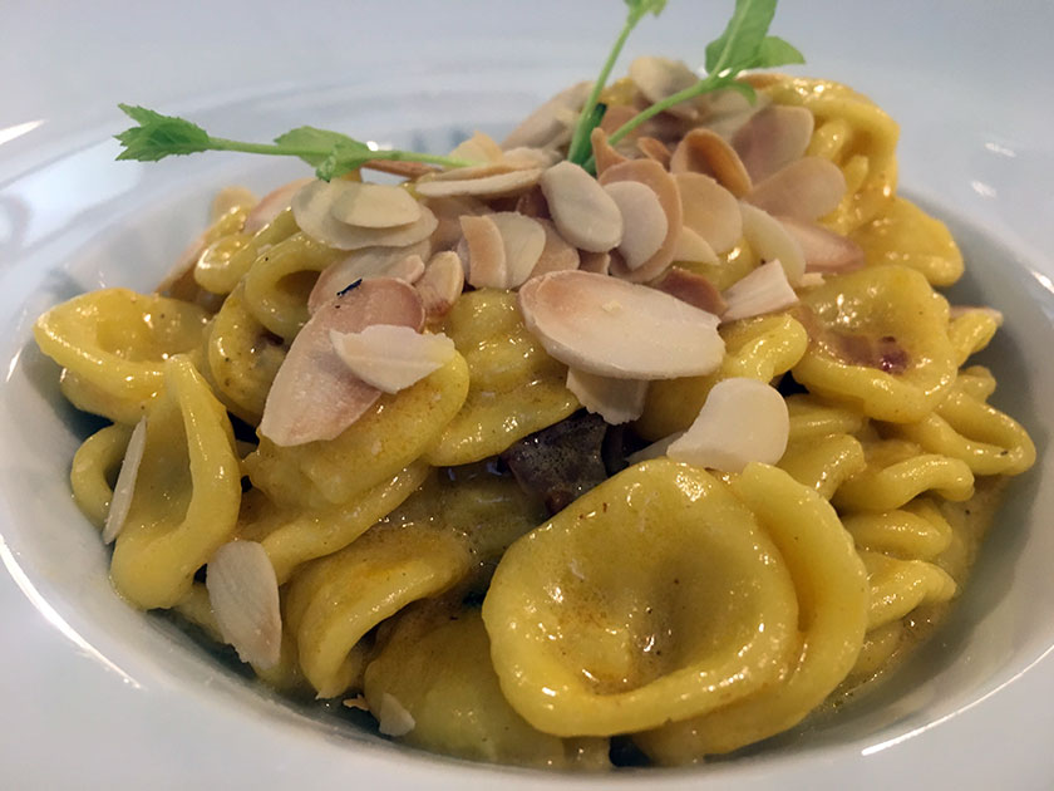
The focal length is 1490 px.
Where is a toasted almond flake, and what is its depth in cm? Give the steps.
Location: (620, 327)
Opposite edges: (520, 301), (723, 352)
Span in the image = √((723 - 520)² + (352 - 301)²) = 209 px
True span ≈ 2.0 cm
Distance from the camera = focal length × true span / span in the image = 1490 × 2.0 / 209 = 14.3 cm
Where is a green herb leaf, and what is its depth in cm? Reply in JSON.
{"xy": [159, 136], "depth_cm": 14.7}
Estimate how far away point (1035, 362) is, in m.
0.174
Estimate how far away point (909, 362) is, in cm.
15.4
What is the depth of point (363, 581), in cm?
13.5
